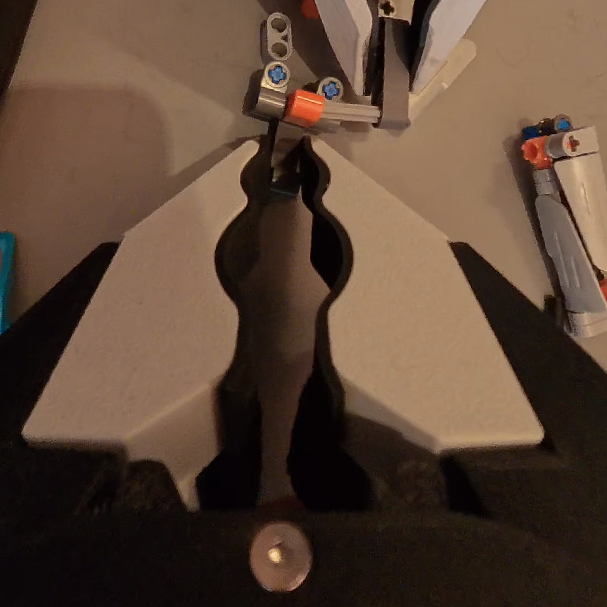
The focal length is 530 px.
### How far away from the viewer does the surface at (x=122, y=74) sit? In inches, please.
roughly 5.5 inches

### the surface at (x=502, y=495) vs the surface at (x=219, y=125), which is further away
the surface at (x=219, y=125)

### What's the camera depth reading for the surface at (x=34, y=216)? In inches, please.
roughly 5.3 inches

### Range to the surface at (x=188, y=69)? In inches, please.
roughly 5.7 inches

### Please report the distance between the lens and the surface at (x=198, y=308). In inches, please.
roughly 3.2 inches

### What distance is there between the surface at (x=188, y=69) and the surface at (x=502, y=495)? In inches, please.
roughly 5.2 inches

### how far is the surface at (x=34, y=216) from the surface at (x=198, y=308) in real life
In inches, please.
roughly 3.1 inches

